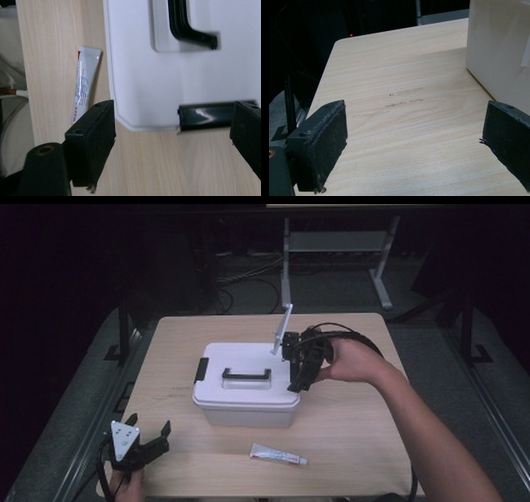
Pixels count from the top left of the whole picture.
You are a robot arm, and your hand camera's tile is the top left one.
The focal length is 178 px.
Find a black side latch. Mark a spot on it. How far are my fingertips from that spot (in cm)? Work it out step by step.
Where the fingertips would meet: pixel (169, 108), depth ~ 11.2 cm
Black side latch: pixel (210, 115), depth ~ 15.1 cm
Forward = object depth - fingertip depth = 15.1 - 11.2 = 3.9 cm
Right of the fingertips ~ 3.8 cm
Down from the fingertips ~ 0.8 cm
Straight-line distance = sqrt(forward**2 + right**2 + down**2) = sqrt(3.9**2 + 3.8**2 + 0.8**2) = 5.5 cm
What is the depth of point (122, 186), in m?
0.287
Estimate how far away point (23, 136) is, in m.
0.345
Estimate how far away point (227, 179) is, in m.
0.308
